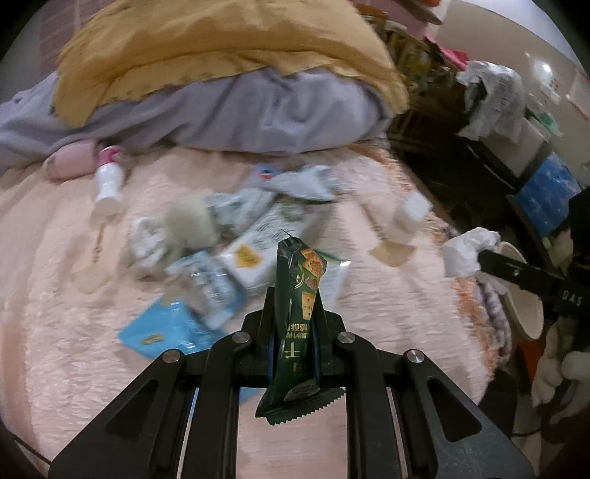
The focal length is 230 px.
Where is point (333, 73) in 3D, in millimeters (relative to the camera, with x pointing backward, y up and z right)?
(-260, 243, 60)

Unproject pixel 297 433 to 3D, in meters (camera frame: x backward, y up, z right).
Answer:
(-0.144, -0.168, 0.005)

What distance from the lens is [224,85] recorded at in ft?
0.855

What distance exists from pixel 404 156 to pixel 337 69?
1.148 m

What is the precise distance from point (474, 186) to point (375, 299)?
1.478m

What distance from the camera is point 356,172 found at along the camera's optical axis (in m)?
0.343

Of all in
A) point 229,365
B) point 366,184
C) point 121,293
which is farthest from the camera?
point 366,184

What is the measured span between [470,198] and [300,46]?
150.7 cm

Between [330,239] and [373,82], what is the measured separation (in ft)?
0.971

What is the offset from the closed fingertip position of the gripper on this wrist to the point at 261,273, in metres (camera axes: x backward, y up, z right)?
(-0.072, 0.005, -0.026)

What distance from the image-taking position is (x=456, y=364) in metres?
0.184

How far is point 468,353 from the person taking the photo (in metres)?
0.194

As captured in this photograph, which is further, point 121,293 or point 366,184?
point 366,184

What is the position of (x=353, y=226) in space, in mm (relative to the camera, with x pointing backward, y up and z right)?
(-296, 20, 83)

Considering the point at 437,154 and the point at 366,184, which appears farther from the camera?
the point at 437,154

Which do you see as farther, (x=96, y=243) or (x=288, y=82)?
(x=288, y=82)

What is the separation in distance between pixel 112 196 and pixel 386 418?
33.1cm

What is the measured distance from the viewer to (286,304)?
8.7 centimetres

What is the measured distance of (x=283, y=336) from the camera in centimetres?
7.8

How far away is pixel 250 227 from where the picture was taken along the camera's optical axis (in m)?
0.221

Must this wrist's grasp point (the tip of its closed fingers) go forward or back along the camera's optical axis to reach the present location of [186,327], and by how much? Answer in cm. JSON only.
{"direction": "forward", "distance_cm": 4.4}

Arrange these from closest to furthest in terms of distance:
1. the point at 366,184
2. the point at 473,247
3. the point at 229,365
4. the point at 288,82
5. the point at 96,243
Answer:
the point at 229,365, the point at 473,247, the point at 96,243, the point at 288,82, the point at 366,184

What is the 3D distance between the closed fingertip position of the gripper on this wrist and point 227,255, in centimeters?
10.0

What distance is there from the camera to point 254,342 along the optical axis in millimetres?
78

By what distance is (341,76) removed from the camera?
0.883 ft

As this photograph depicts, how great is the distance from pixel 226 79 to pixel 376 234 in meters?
0.309

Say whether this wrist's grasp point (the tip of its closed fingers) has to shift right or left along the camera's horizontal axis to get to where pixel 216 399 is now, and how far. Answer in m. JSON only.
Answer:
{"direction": "left", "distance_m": 0.021}
